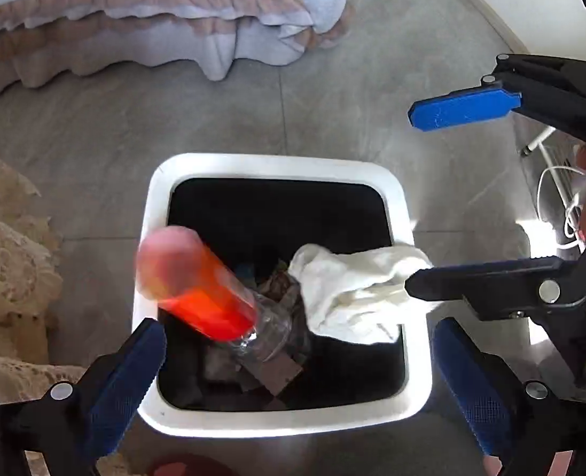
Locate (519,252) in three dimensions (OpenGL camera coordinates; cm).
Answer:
(54.0, -3.7, -65.1)

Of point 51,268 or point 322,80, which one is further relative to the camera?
point 322,80

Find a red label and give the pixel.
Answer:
[205,302]

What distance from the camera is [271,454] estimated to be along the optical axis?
0.414 meters

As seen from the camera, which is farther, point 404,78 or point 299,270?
point 404,78

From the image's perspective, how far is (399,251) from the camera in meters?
0.219

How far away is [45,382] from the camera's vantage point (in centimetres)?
14.9

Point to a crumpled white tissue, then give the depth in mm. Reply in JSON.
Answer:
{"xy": [349, 293], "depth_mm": 206}

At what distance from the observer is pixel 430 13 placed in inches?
41.63

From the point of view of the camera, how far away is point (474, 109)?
13.4cm

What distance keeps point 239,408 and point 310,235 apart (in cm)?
22.7

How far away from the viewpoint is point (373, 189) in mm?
273

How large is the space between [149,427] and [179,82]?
0.688 meters

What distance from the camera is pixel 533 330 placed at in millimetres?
597

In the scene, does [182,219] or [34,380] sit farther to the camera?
[182,219]

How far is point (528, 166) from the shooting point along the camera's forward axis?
77.8 cm

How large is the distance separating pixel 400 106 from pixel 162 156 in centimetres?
56.8

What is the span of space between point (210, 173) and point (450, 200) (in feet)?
1.909

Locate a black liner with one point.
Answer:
(340, 380)

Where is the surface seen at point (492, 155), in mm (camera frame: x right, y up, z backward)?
(539, 223, -754)
